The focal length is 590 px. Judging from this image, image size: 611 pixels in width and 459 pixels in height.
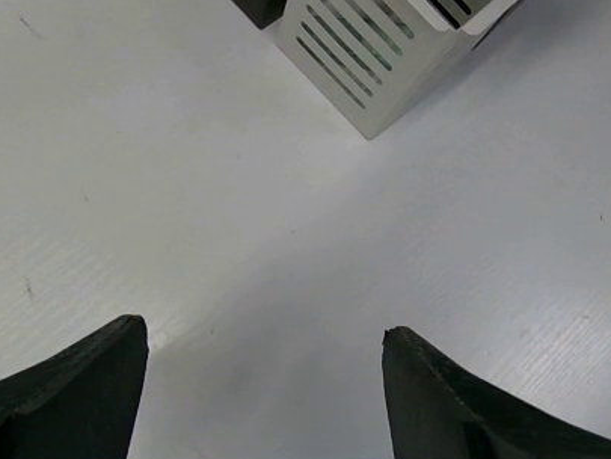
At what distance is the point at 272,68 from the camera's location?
1.061 feet

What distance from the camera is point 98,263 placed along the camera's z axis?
280 mm

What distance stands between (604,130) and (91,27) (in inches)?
11.59

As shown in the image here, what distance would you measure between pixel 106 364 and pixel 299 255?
7.40 inches

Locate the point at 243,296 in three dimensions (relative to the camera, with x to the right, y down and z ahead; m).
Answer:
(-0.031, 0.033, 0.291)

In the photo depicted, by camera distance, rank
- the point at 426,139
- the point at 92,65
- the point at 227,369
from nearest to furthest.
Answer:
the point at 227,369, the point at 92,65, the point at 426,139

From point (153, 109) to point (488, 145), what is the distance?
0.604 feet

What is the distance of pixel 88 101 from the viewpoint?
0.978 feet

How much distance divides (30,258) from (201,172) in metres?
0.092

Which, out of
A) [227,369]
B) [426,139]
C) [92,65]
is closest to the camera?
[227,369]

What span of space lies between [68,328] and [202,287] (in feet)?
0.214

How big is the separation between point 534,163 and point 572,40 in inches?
3.41

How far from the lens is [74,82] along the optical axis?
0.982 feet

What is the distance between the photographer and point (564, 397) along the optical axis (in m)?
0.313

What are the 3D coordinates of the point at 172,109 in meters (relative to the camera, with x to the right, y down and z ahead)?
(-0.068, -0.061, 0.306)

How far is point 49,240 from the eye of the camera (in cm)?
27.8

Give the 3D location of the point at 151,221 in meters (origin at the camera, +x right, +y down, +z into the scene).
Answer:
(-0.076, -0.004, 0.290)

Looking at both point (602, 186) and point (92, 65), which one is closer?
point (92, 65)

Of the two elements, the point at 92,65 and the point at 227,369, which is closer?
the point at 227,369

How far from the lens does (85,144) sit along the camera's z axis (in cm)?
29.3

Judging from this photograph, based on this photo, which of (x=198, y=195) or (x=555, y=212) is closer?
(x=198, y=195)

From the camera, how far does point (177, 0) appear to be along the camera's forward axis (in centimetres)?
32.1

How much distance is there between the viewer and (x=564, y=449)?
0.071 m
